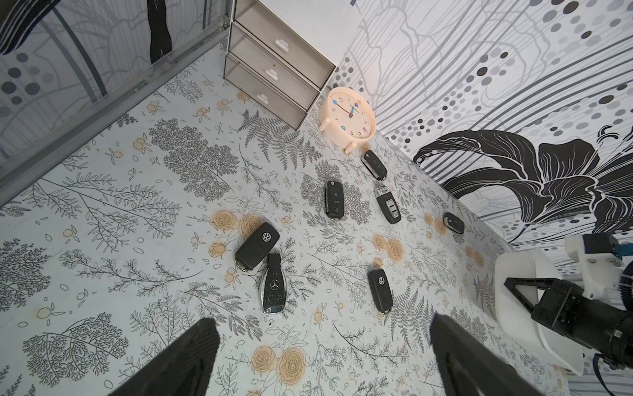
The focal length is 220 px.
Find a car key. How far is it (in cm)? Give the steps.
Location: (273, 279)
Endpoints: (260, 283), (285, 282)
Size in pixels = √((285 − 260)² + (283 − 282)²) = 25 px
True size ≈ 3.4 cm
Distance = focal length × true size / size in pixels = 220 × 3.4 / 25 = 29.9 cm
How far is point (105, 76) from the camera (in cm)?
32.2
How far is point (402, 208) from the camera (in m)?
0.499
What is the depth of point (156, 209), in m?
0.282
